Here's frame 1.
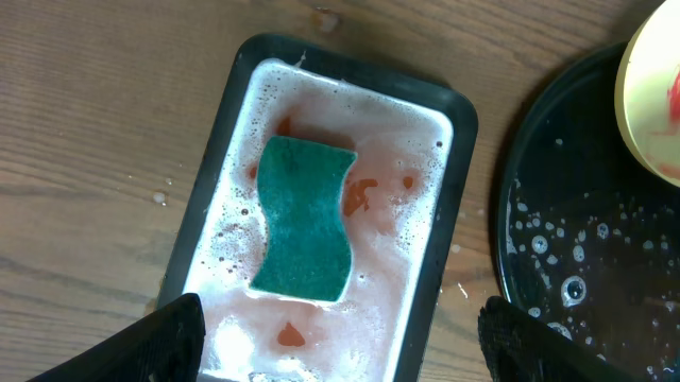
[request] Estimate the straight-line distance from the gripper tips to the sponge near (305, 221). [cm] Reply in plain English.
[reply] Distance from the fingertips to the sponge near (305, 221): 17.5cm.
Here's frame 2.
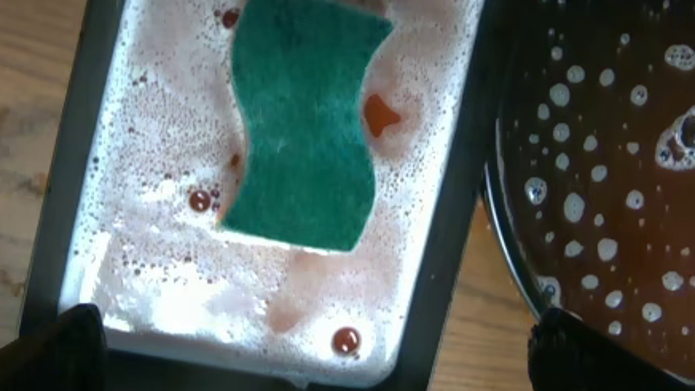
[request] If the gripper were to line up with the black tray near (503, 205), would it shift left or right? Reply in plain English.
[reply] For alignment with the black tray near (503, 205), the direction of travel is right.
